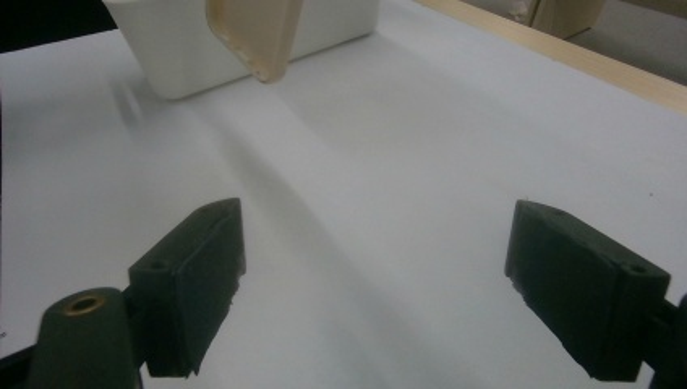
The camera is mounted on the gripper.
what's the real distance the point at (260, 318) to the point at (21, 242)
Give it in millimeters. 176
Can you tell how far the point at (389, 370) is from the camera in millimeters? 174
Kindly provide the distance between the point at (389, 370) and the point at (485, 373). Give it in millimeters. 47
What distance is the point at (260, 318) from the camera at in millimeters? 194
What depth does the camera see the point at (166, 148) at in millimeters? 292
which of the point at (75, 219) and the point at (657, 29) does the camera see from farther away point at (657, 29)
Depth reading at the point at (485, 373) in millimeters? 171
